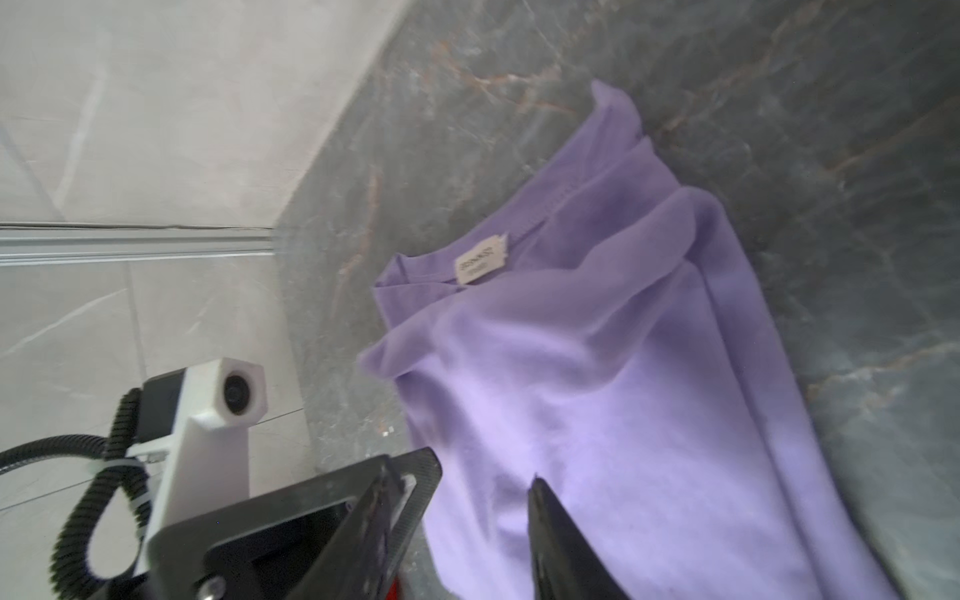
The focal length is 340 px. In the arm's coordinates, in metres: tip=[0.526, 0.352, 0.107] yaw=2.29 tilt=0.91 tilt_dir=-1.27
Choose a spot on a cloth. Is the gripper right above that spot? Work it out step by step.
Cloth: pixel (618, 373)
Spot straight below the gripper: (602, 403)
Offset right in the image: about 0.015 m
Offset up in the image: about 0.022 m
Image right, in the arm's axes = (cos(yaw), sin(yaw)) = (cos(2.29), sin(2.29)) = (-0.659, 0.752)
Image up, in the arm's axes = (-sin(yaw), cos(yaw)) = (-0.752, -0.659)
Move = offset right * image right + offset up * image up = 0.015 * (-0.659, 0.752) + 0.022 * (-0.752, -0.659) = (-0.026, -0.003) m
New position = tip + move = (0.526, 0.352) + (-0.026, -0.003) = (0.500, 0.349) m
Length of the move = sqrt((-0.026)^2 + (-0.003)^2) = 0.026 m
Lined up (within 0.02 m)? 0.026 >= 0.02, so no
